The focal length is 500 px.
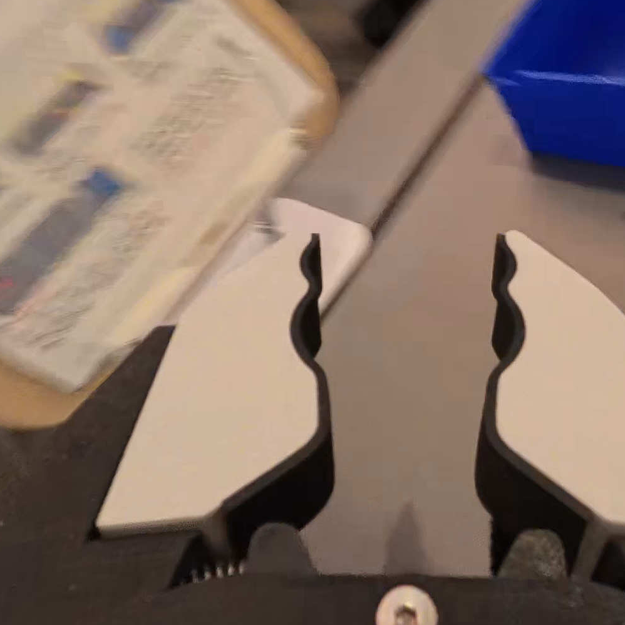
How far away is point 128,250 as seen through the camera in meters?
0.37

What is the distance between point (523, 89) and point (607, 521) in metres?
0.39

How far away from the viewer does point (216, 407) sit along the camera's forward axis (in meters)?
0.08

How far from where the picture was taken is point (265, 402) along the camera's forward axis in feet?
0.27

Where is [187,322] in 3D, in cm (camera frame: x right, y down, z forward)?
(-2.1, 0.1, 10.0)

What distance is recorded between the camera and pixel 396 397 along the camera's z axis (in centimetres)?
40.0

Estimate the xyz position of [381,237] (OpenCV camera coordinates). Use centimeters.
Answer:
(7.2, -7.7, 49.1)

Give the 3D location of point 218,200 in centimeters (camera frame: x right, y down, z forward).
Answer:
(-6.4, -8.5, 38.4)

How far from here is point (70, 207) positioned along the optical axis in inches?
13.80

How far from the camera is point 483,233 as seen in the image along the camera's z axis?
428 mm

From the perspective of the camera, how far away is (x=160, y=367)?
91 millimetres

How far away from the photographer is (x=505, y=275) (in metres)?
0.11

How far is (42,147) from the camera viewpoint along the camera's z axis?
34.0cm
